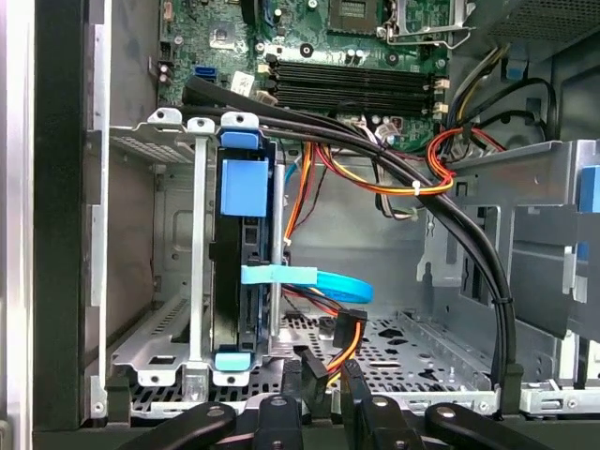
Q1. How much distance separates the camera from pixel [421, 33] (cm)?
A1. 30.9

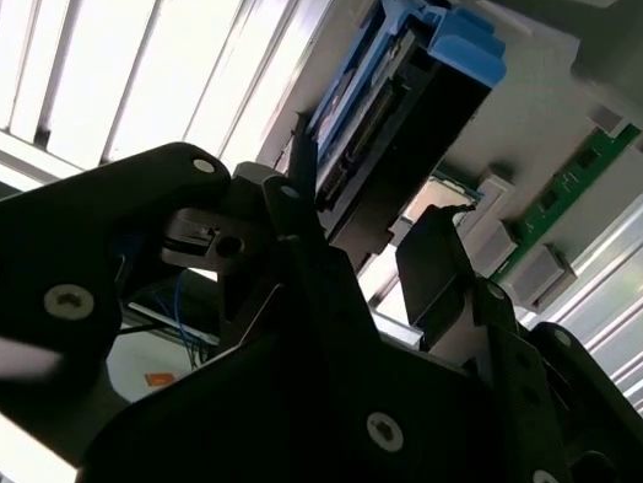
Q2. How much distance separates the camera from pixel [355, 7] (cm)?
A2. 23.6

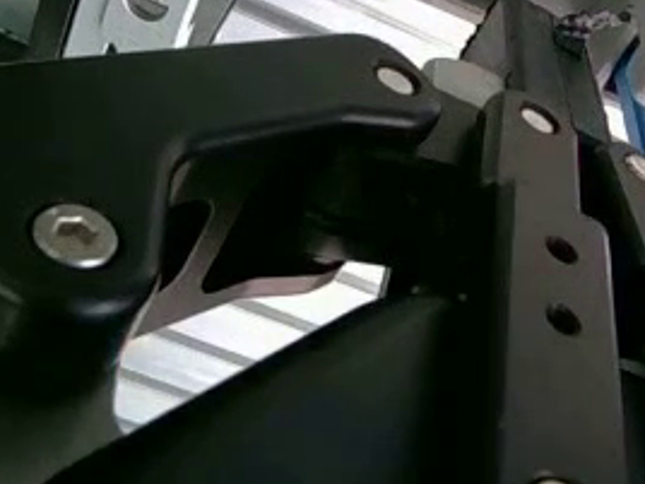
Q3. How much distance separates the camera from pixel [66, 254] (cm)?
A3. 7.6

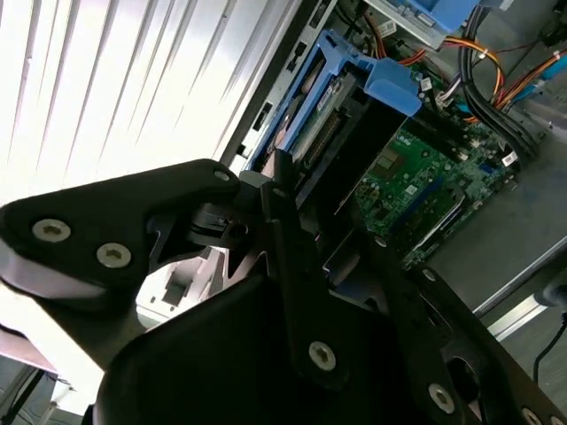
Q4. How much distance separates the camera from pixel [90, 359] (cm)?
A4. 6.0

